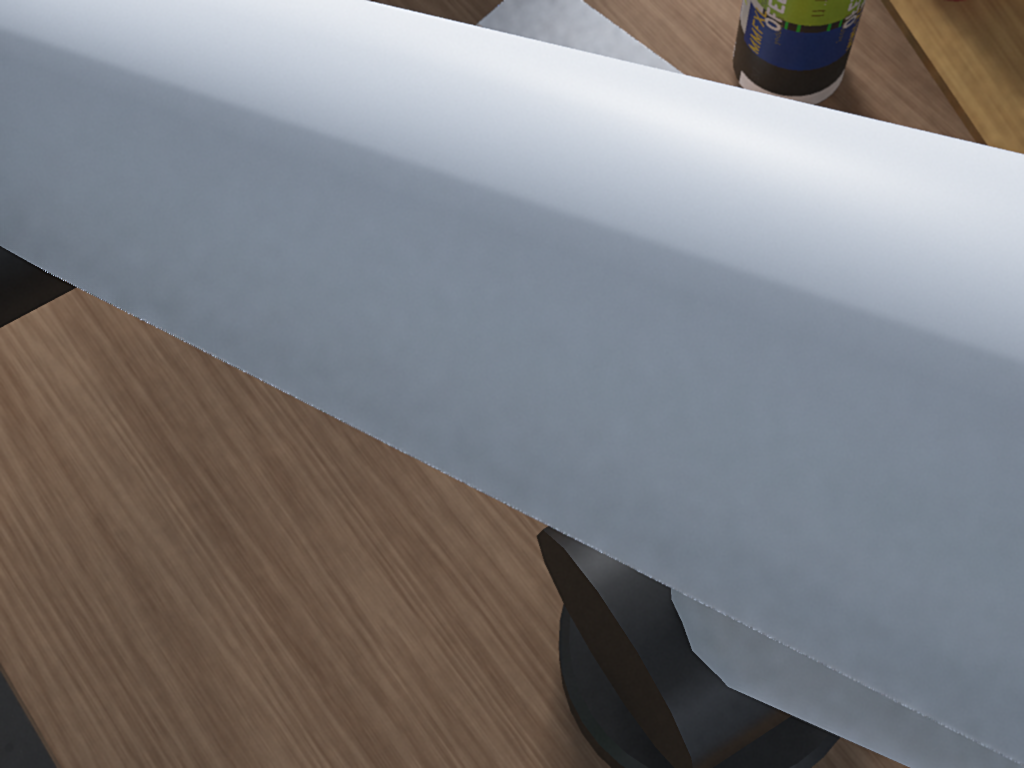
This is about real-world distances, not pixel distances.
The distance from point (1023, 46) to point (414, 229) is 0.547 meters.
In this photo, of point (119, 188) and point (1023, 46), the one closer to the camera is point (119, 188).
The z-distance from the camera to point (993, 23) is 0.642 meters.
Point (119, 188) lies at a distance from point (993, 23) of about 0.540 meters.
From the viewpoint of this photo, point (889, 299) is 0.137 meters away.
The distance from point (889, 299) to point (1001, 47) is 0.556 meters.
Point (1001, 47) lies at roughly 0.636 meters from the camera.
